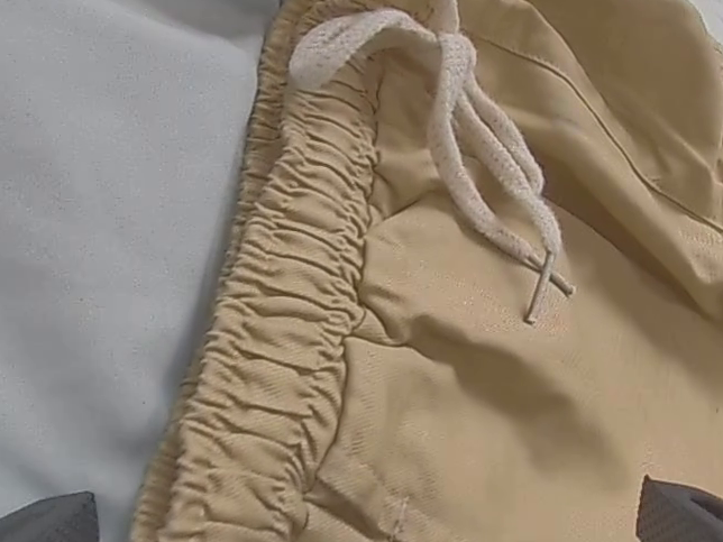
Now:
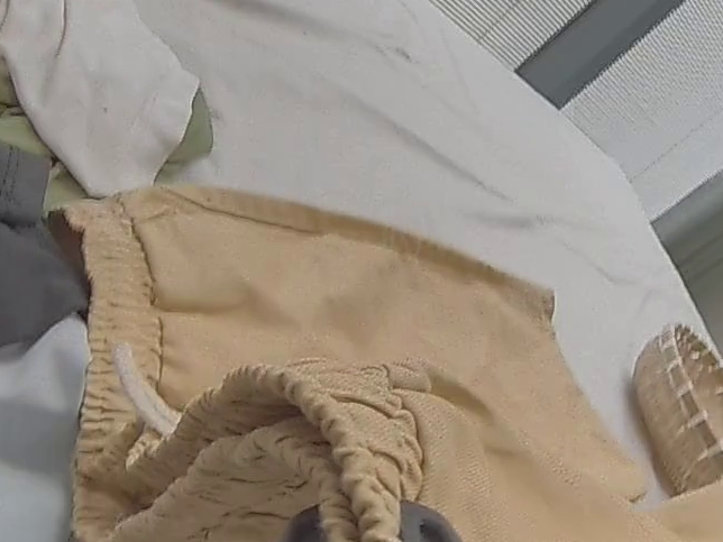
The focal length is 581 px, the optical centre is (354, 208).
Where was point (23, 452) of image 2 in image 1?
[200, 6]
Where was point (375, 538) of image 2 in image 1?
moved
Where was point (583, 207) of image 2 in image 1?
out of view
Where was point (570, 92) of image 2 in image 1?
out of view
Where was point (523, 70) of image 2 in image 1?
out of view
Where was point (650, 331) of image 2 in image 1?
out of view
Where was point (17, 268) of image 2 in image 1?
out of view
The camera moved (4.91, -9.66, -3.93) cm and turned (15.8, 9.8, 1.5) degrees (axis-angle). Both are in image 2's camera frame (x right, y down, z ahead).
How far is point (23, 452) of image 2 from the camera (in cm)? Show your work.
Match in image 1: (200, 6)
Lens distortion: too large to triangulate
Estimated depth ≈ 17.3 cm
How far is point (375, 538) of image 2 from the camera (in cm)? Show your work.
Match in image 1: it moved, so can't triangulate
Estimated depth ≈ 7.2 cm
